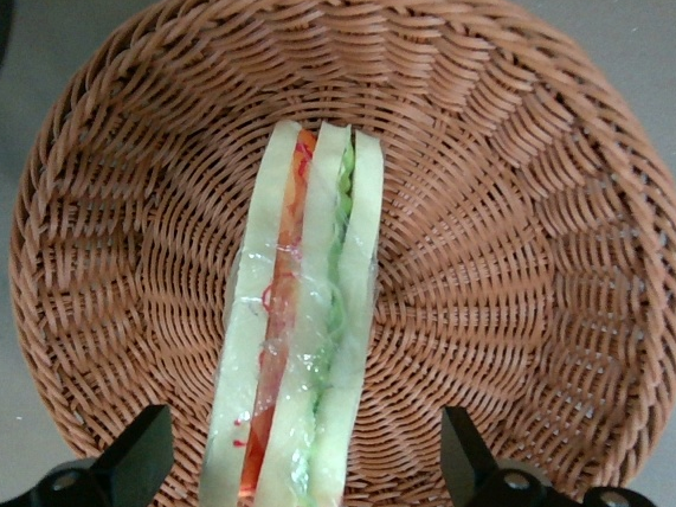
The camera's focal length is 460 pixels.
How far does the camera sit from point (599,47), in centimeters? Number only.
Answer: 20.3
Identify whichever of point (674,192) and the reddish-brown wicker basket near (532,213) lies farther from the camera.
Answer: reddish-brown wicker basket near (532,213)
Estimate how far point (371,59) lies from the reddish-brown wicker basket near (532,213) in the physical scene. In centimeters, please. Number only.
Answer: 10.1
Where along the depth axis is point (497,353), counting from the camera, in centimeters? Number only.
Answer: 22.7
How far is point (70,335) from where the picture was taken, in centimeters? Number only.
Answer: 23.1
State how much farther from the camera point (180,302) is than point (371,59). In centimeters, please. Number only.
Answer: 5.4
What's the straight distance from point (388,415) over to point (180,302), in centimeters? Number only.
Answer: 12.9
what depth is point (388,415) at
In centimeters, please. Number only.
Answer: 24.7
